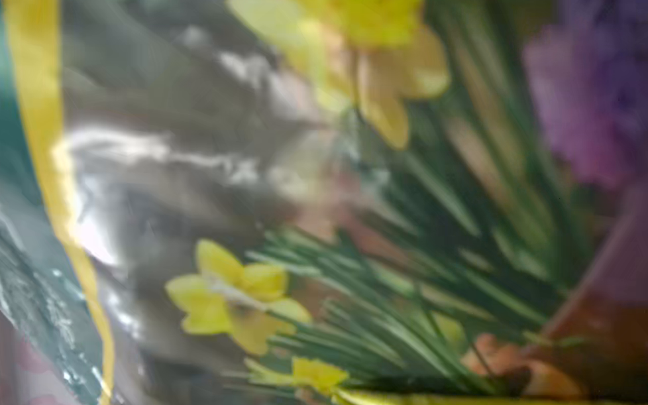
[request] Would the spot at 427,29 be more than 4 inches from the camera in this shot?
[reply] nope
[request] Is the spot at 138,382 more in the foreground than the spot at 423,181?
[reply] nope
[request] What's the distance between the spot at 138,382 and the spot at 491,230? Round it. Reply in plain English.
[reply] Straight line: 3 inches.
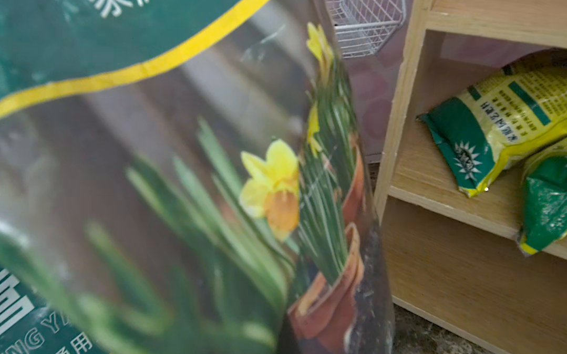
[request] Would the spot at 492,254 be more than 9 inches from the camera in this shot?
[reply] yep
[request] Is the spot at 541,34 more in the foreground than the spot at 111,76?
[reply] nope
[request] What's the distance between the spot at 498,340 and the spot at 111,76? Round it. Reply in plain English.
[reply] Straight line: 18 inches.
